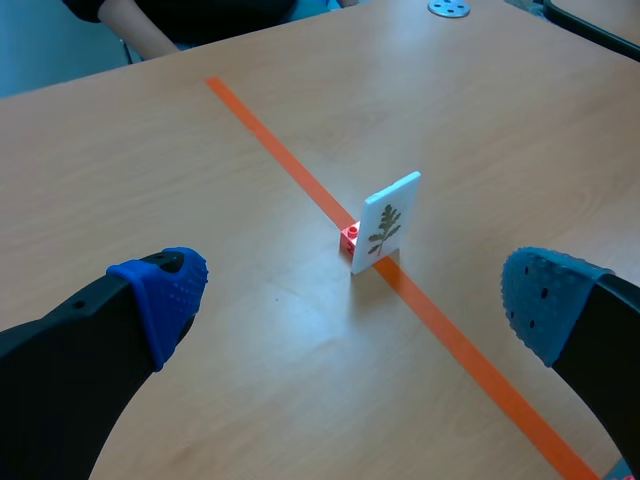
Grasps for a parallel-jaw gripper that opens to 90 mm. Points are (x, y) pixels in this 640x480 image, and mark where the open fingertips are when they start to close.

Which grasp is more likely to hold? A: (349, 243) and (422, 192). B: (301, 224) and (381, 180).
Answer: A

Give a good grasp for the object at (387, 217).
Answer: [[340, 228], [428, 202]]

